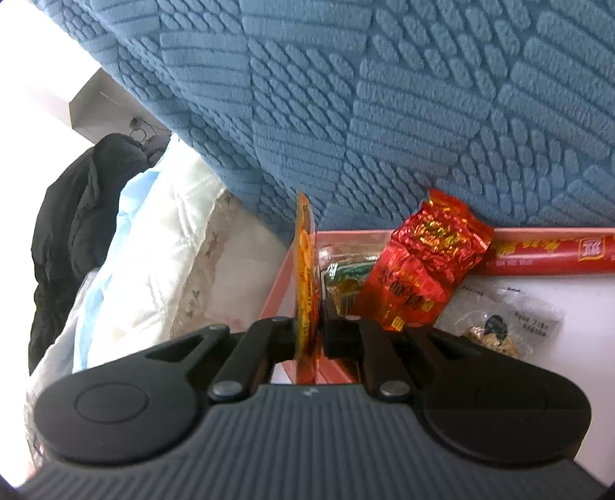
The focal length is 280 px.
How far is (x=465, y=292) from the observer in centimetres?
13.9

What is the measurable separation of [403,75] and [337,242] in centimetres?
14.7

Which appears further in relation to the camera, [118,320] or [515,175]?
[118,320]

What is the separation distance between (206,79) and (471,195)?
16.5 centimetres

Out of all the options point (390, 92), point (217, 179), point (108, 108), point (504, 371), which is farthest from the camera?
point (108, 108)

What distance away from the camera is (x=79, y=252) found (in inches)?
17.99

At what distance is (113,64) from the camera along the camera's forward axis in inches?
5.58

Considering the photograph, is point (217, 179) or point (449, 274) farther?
point (217, 179)

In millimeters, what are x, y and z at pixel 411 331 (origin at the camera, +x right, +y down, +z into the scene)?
(31, 29, 82)

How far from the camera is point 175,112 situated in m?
0.176

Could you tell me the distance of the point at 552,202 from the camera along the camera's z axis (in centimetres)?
10.5

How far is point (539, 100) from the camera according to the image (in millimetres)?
73

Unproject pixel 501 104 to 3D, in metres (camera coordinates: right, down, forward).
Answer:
(0.075, -0.053, 0.086)

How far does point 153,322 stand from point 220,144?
14.9 cm

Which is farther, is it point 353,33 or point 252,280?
point 252,280

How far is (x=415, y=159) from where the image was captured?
138 mm

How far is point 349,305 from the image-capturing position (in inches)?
7.01

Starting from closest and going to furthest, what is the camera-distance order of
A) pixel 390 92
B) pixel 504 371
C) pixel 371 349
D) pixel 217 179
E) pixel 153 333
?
pixel 504 371, pixel 371 349, pixel 390 92, pixel 153 333, pixel 217 179

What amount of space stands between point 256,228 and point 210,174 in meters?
0.064

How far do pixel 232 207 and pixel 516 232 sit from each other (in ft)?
0.697

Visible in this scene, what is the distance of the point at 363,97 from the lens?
0.385 ft

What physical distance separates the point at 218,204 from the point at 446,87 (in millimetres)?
191

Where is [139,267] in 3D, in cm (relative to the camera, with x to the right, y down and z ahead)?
(-15.6, 2.6, 22.5)
